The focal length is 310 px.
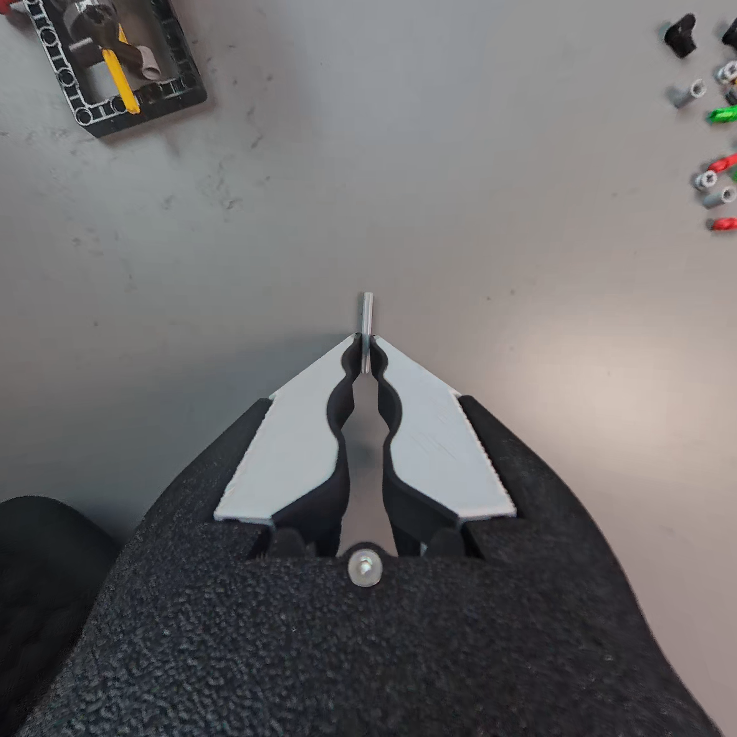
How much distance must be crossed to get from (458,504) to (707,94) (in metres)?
0.240

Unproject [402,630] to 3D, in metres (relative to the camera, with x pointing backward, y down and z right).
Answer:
(-0.045, 0.038, 0.005)

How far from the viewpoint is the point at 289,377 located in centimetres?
15.5

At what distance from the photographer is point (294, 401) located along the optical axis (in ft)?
0.308

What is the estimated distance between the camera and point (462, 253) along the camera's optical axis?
0.155m

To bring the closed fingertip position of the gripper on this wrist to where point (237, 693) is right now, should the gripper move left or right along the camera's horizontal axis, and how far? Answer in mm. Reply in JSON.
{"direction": "left", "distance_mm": 17}

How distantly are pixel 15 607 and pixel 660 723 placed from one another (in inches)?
8.57

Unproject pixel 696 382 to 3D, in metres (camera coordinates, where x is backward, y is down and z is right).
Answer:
(-0.165, 0.007, 0.176)

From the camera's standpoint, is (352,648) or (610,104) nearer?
(352,648)

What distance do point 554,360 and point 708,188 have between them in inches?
4.57

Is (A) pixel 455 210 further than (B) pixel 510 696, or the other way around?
(A) pixel 455 210

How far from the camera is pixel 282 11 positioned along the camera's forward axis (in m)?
0.142

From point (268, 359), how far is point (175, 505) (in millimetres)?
95

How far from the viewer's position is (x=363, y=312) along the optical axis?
15.1 centimetres

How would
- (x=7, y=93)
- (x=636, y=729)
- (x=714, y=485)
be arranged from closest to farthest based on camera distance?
(x=636, y=729), (x=7, y=93), (x=714, y=485)

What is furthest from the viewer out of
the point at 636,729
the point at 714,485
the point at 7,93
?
the point at 714,485

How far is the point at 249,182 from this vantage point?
147 millimetres

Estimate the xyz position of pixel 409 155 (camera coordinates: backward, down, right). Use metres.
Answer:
(-0.150, -0.103, 0.020)

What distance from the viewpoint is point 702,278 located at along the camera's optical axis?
161 mm

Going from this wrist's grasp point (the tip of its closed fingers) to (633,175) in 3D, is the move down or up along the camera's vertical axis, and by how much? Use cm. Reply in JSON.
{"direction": "up", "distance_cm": 8.3}

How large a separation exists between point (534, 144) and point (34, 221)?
0.240 metres

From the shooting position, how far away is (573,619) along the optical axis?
46 mm

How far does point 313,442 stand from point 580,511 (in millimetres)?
62

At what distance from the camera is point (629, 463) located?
0.547ft

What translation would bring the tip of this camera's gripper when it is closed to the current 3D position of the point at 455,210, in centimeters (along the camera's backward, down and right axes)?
(0.0, -6.3, 4.3)

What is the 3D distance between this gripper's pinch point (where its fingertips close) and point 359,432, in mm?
48
